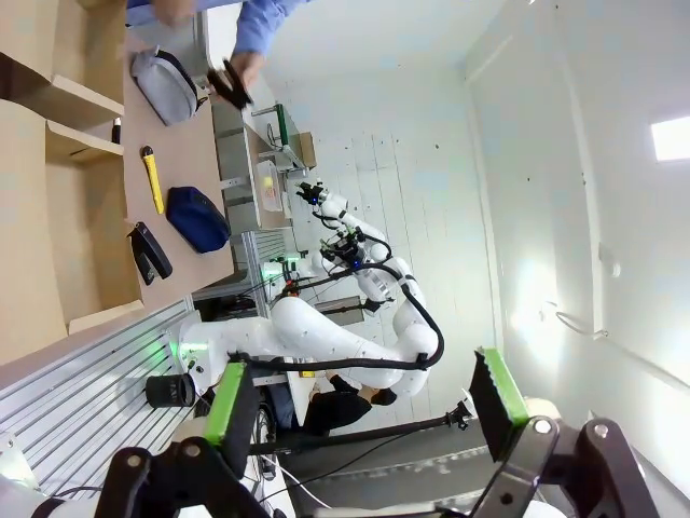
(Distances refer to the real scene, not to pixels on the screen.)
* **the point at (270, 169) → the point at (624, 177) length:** 2067mm
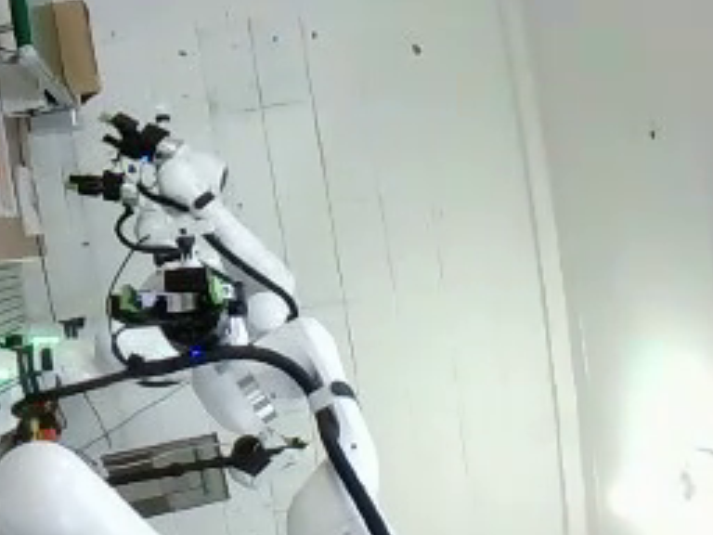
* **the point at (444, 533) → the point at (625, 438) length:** 817mm
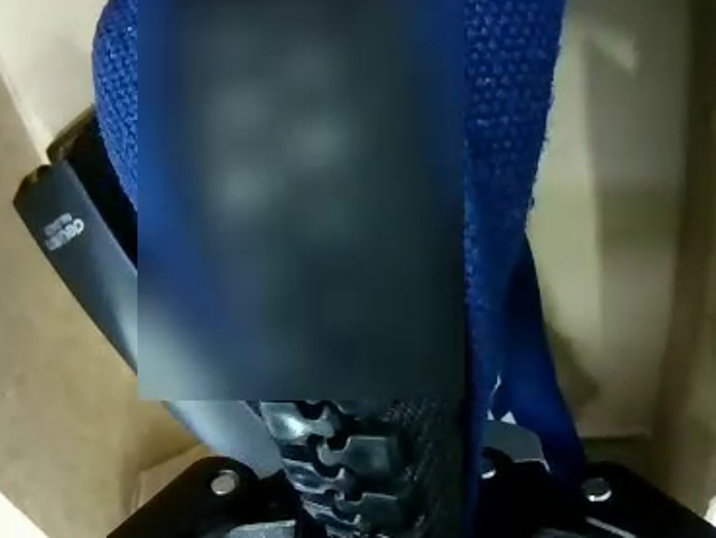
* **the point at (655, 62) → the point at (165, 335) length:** 131mm
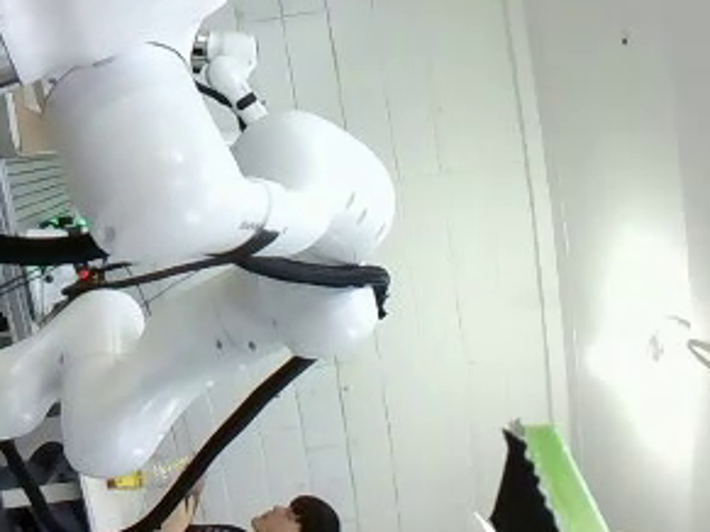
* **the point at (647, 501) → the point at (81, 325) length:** 2828mm
